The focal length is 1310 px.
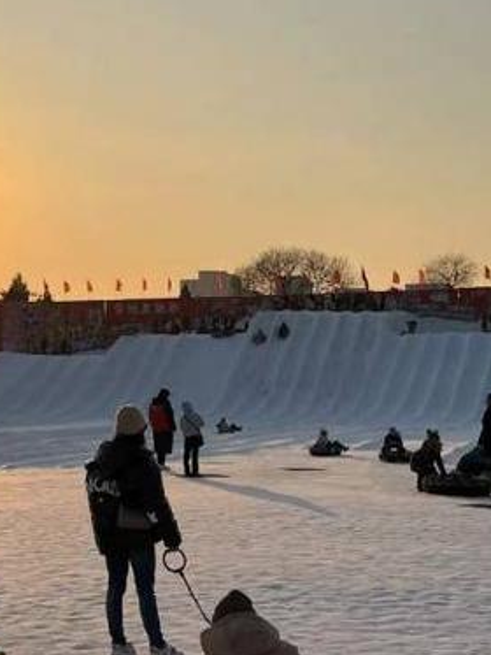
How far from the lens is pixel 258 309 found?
54.1 meters

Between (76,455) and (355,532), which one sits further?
(76,455)

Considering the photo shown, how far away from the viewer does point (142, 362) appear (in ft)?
162

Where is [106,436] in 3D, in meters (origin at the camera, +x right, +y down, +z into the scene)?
(-3.84, 3.02, 36.08)

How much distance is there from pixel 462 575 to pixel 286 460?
50.3ft

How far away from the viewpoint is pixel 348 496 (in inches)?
779

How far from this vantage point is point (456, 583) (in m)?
11.7

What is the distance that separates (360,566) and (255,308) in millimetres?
41720

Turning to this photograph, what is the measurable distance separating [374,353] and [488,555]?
109ft

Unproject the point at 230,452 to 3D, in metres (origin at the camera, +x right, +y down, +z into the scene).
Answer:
(-0.34, 2.92, 30.39)

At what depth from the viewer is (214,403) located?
45036mm

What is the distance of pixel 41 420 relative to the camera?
4279 centimetres

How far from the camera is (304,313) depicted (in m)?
50.5

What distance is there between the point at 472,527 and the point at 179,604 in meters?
6.10

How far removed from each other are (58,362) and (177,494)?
100 ft

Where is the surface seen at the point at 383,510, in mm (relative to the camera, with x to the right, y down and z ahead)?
(1884, 2501, 17724)

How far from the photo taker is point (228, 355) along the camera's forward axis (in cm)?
4881

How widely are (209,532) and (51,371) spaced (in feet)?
114

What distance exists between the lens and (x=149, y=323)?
54024 mm
